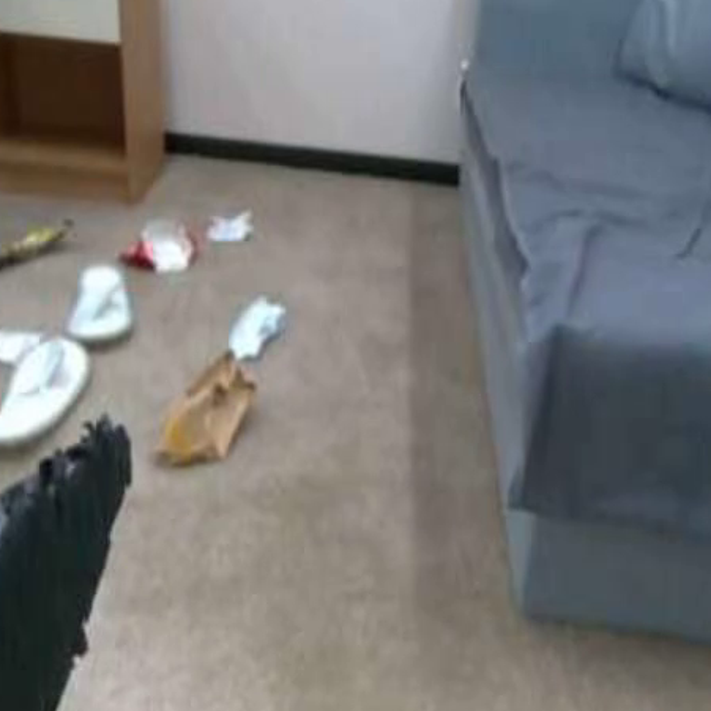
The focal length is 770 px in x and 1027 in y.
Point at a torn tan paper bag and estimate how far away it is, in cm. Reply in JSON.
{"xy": [204, 421], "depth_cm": 106.9}
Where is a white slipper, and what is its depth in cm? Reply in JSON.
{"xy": [51, 374], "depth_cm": 115.3}
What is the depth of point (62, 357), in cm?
118.5
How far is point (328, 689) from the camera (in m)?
0.79
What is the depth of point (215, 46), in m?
2.06
